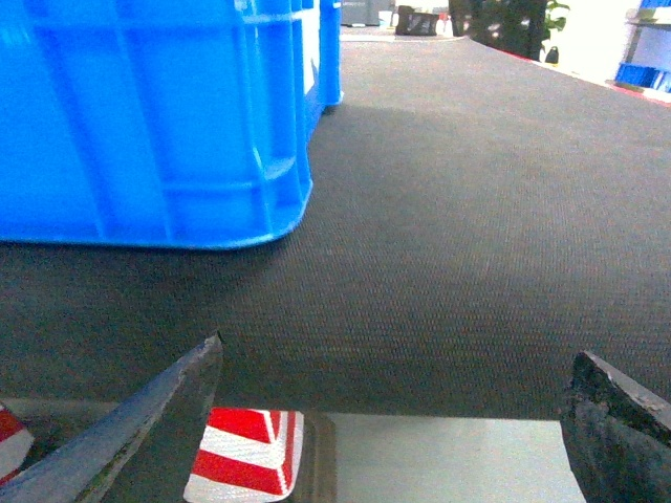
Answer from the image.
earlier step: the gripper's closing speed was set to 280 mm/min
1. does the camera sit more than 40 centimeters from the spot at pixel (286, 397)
No
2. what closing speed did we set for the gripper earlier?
the gripper's closing speed was set to 280 mm/min.
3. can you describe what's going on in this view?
a dark, flat surface fills most of the view, with a big blue ribbed object standing on the left. two dark gripper fingers poke in at the bottom, and there's a pale floor below the surface's front edge. some small blurry items sit far off along the top.
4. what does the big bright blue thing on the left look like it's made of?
plastic, by the look of it
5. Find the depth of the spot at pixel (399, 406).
Roughly 18.5 centimeters
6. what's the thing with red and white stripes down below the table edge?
a striped object, only partly visible
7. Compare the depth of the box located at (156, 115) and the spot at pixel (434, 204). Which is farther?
The spot at pixel (434, 204)
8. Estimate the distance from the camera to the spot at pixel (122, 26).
Roughly 13.3 centimeters
